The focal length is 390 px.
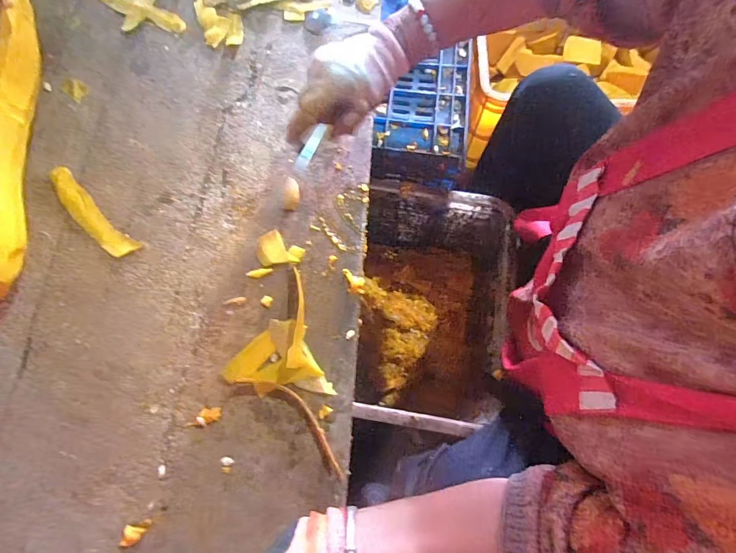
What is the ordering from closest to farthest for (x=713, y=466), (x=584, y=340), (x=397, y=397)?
(x=713, y=466) → (x=584, y=340) → (x=397, y=397)

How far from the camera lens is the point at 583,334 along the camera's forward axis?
0.798ft

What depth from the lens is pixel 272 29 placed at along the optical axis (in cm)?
56.3

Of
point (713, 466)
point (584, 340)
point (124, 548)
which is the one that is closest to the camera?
point (713, 466)

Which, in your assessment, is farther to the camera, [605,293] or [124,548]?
[124,548]

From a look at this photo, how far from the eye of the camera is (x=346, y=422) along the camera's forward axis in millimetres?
408

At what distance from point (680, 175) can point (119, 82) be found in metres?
0.634

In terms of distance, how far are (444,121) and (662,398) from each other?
493 millimetres

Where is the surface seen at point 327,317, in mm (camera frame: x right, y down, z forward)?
(-46, 47, 441)

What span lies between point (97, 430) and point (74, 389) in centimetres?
5.1

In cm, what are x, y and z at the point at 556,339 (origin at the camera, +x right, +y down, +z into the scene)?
(12.4, 4.1, 25.6)

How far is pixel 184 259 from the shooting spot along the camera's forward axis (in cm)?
45.5

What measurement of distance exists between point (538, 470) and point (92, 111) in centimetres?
66.1

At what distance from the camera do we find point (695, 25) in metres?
0.207

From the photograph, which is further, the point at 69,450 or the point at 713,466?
the point at 69,450

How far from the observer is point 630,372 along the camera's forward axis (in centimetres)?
21.8

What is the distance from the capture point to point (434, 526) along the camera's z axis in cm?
30.5

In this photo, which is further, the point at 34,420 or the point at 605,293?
the point at 34,420

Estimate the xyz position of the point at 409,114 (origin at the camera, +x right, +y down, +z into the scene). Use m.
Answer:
(0.064, -0.249, 0.600)

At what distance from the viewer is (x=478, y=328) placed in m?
0.686

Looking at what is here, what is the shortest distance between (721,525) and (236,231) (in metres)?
0.462

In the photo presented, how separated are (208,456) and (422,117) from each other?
53.1 cm

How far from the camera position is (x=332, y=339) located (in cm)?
43.4
